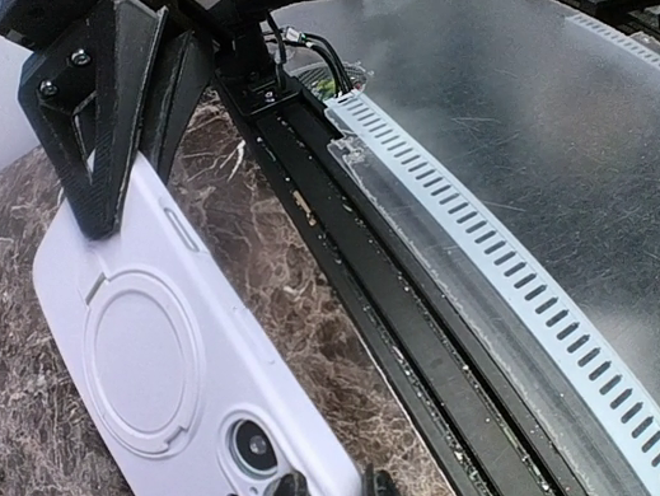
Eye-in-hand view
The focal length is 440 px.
Q1. Looking at this photo, what's the depth of the spot at (368, 96)? [cm]
A1. 42.3 centimeters

Q2. Find the depth of the spot at (655, 174). [cm]
A2. 29.3 centimeters

Q3. From the camera, how far is the spot at (68, 396)? [cm]
A3. 27.6 centimeters

Q4. So how far away from us is the spot at (565, 51) in this picture? [cm]
A4. 42.6 centimeters

Q5. The spot at (371, 363) is how far from the camera? [cm]
A5. 25.5 centimeters

